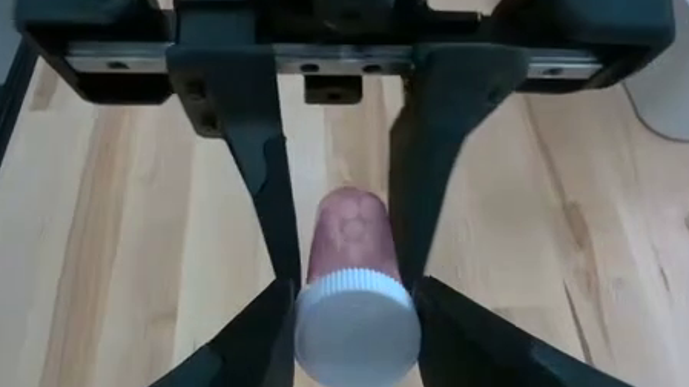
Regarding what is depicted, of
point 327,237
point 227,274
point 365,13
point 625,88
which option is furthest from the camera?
point 625,88

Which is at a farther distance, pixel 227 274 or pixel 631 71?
pixel 227 274

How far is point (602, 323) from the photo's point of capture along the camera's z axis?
0.272 metres

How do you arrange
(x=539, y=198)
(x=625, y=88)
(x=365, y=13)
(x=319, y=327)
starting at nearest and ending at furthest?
(x=319, y=327), (x=365, y=13), (x=539, y=198), (x=625, y=88)

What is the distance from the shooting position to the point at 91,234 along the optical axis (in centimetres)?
30.6

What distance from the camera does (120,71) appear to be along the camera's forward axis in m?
0.159

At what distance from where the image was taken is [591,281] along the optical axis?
0.284 metres

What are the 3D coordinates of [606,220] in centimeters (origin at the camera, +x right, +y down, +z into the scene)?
(15.5, 1.6, 30.4)

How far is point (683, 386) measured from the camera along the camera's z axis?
254 mm

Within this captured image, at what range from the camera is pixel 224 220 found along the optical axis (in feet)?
1.017

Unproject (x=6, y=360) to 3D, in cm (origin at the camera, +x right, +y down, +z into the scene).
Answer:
(-19.0, 9.4, 26.5)

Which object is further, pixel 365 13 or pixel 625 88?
pixel 625 88

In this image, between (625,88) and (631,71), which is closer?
(631,71)

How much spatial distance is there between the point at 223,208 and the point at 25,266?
5.00 inches

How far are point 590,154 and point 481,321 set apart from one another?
28.4cm

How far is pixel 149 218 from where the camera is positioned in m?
0.312

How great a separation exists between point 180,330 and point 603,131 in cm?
29.4

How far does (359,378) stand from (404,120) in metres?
0.082

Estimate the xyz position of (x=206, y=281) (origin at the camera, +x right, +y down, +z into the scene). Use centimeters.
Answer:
(-8.2, 5.2, 28.9)

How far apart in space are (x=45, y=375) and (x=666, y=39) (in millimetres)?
312

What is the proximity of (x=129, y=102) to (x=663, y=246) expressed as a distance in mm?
292

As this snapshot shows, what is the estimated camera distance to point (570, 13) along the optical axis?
0.139 m

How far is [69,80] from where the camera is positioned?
0.165 meters
